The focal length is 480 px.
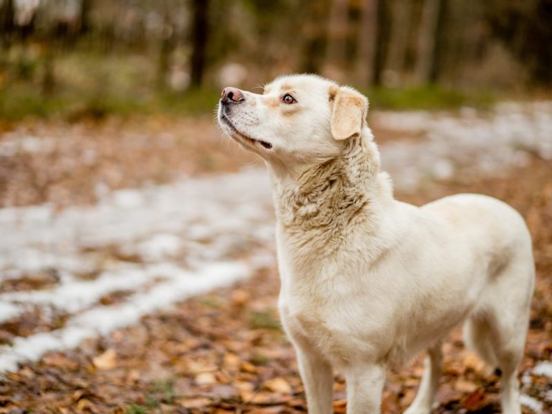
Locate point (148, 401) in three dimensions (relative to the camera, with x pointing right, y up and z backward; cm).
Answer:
(-81, -123, -305)

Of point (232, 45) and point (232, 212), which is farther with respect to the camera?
point (232, 45)

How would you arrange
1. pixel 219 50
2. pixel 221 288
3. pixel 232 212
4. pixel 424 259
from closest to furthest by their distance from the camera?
pixel 424 259
pixel 221 288
pixel 232 212
pixel 219 50

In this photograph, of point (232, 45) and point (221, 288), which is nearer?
point (221, 288)

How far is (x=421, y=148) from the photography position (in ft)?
35.7

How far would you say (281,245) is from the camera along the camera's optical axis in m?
2.73

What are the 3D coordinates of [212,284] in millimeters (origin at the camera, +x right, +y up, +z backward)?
(-649, -790, -4914)

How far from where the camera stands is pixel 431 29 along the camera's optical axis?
17.4 metres

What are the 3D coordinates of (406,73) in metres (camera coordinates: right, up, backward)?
(8.53, 8.71, -31.52)

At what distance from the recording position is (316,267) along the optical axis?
253 cm

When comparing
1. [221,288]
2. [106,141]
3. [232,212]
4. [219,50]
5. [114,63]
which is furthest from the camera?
[219,50]

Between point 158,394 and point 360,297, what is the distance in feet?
5.30

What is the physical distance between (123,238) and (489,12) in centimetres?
2218

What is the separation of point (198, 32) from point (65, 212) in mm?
9281

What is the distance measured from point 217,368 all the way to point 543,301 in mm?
2902

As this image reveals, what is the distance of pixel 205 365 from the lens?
12.0ft

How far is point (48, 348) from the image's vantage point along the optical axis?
3.46 meters

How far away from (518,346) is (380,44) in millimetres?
16407

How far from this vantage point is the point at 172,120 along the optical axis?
456 inches

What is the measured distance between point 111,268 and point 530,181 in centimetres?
683

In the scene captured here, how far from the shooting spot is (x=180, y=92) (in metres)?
13.5

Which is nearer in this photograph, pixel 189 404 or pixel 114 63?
pixel 189 404

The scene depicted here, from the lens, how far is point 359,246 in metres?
2.50
